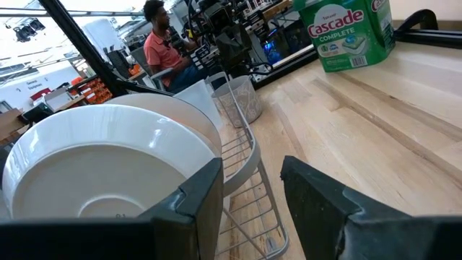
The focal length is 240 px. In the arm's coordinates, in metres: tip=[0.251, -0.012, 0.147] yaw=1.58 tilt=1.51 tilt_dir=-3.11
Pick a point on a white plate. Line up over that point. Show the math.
White plate: at (99, 161)
Where the gripper would land: below the picture
Error right in the picture ≈ -0.095 m
Error up in the picture ≈ 0.039 m
Picture right, in the arm's axes = (cos(yaw), sin(yaw)) = (cos(1.58), sin(1.58)) = (-0.009, 1.000)
Picture up, in the arm's axes = (-sin(yaw), cos(yaw)) = (-1.000, -0.009)
Move = error right * picture right + error up * picture up = -0.095 * (-0.009, 1.000) + 0.039 * (-1.000, -0.009) = (-0.038, -0.095) m
Goal = tip + move = (0.251, -0.012) + (-0.038, -0.095) = (0.213, -0.107) m
Length of the move = sqrt((-0.038)^2 + (-0.095)^2) = 0.102 m
Lined up already (within 0.02 m)? 0.102 >= 0.02, so no
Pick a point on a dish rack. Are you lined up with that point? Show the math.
Dish rack: at (253, 237)
Where the gripper would land: below the picture
Error right in the picture ≈ -0.063 m
Error up in the picture ≈ 0.114 m
Picture right, in the arm's axes = (cos(yaw), sin(yaw)) = (cos(1.58), sin(1.58)) = (-0.009, 1.000)
Picture up, in the arm's axes = (-sin(yaw), cos(yaw)) = (-1.000, -0.009)
Move = error right * picture right + error up * picture up = -0.063 * (-0.009, 1.000) + 0.114 * (-1.000, -0.009) = (-0.113, -0.064) m
Goal = tip + move = (0.251, -0.012) + (-0.113, -0.064) = (0.138, -0.076) m
Length of the move = sqrt((-0.113)^2 + (-0.064)^2) = 0.130 m
Lined up (within 0.02 m)? 0.130 >= 0.02, so no
